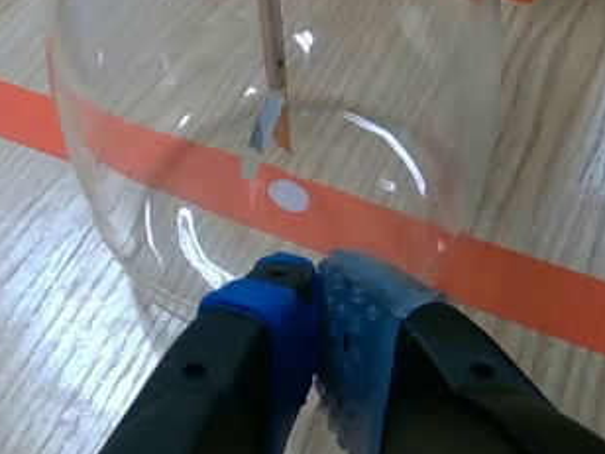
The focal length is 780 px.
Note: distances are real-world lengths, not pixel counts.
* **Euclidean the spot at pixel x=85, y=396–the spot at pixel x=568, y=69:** 6.5 in
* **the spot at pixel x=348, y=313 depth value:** 5.2 in
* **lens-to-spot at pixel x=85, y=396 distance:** 6.9 in
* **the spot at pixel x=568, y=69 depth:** 9.2 in
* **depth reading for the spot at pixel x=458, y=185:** 8.0 in
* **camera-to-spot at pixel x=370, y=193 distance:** 7.9 in
